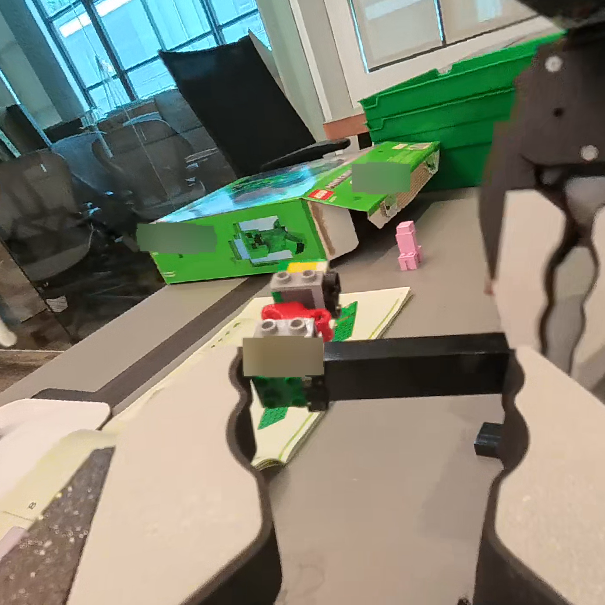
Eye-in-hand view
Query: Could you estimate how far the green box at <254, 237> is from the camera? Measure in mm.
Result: Estimated at 552 mm.
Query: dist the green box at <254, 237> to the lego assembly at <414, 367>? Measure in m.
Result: I'd say 0.449 m.
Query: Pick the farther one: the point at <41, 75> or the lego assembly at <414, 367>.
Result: The point at <41, 75> is farther.
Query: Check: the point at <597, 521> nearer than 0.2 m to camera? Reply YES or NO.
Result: YES
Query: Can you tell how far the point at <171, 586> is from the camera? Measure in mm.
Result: Looks like 63 mm.
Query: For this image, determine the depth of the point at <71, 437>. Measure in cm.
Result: 34.1 cm.
